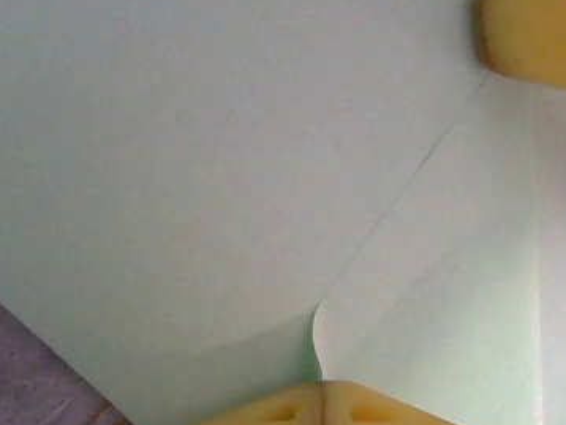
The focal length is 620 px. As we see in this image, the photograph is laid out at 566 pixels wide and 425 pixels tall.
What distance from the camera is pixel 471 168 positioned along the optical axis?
0.109m

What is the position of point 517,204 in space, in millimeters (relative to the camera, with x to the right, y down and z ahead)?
(44, -2, 115)

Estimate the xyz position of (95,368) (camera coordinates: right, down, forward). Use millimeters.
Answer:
(-24, 20, 81)

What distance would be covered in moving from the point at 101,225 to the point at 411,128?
0.170ft

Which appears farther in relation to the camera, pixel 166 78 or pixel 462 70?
pixel 462 70

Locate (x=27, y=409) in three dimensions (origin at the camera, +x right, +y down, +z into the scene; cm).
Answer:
(-3.1, 2.4, 7.7)

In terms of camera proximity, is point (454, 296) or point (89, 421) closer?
point (89, 421)

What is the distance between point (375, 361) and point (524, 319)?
0.035m

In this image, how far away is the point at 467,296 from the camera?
11.0 cm

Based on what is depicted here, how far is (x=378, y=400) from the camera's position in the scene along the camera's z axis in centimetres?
8.2

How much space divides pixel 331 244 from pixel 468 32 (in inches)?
1.79

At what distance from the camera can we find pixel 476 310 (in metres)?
0.111

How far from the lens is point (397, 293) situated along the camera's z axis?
4.04 inches

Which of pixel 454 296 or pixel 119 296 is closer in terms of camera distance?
pixel 119 296

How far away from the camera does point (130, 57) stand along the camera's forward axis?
0.080 m

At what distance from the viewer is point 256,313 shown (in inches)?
3.58

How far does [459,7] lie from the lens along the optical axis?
10.5cm

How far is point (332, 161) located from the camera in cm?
9.5

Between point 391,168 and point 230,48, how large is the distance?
3.3 cm

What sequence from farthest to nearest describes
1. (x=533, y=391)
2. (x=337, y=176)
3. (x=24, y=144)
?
(x=533, y=391) → (x=337, y=176) → (x=24, y=144)

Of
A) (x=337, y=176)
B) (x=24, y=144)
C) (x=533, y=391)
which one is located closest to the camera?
(x=24, y=144)
